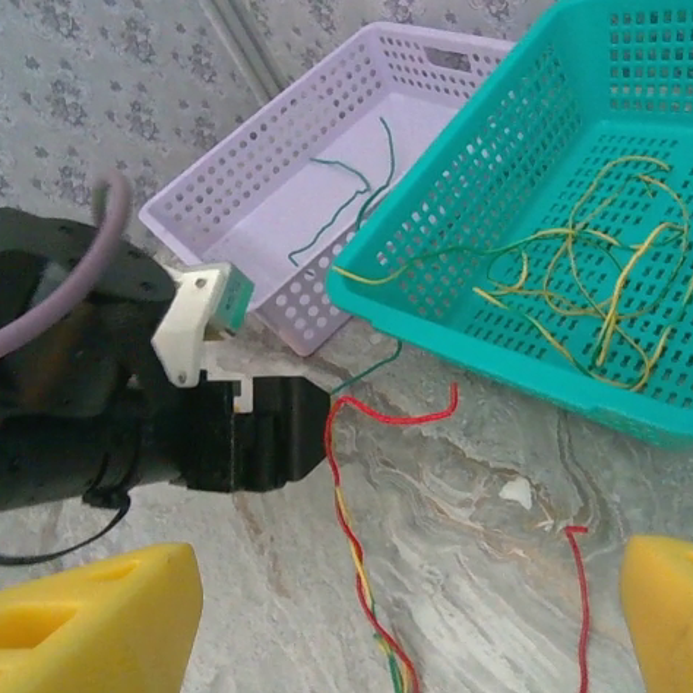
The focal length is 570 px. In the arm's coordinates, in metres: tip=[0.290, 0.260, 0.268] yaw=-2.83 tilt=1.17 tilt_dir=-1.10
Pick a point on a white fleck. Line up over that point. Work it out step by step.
White fleck: at (516, 490)
Where the gripper would land: below the image
Offset right in the image: about -0.019 m
Offset up in the image: about 0.129 m
Image right, in the arm's axes = (cos(yaw), sin(yaw)) = (cos(-2.83), sin(-2.83)) = (-0.952, -0.307)
Image up, in the arm's axes = (-sin(yaw), cos(yaw)) = (0.307, -0.952)
Move = offset right * image right + offset up * image up = -0.019 * (-0.952, -0.307) + 0.129 * (0.307, -0.952) = (0.058, -0.117) m
Goal = tip + move = (0.290, 0.260) + (0.058, -0.117) = (0.348, 0.143) m
Length of the move = sqrt(0.058^2 + (-0.117)^2) = 0.131 m
Already lined up (within 0.02 m)? 0.131 >= 0.02, so no
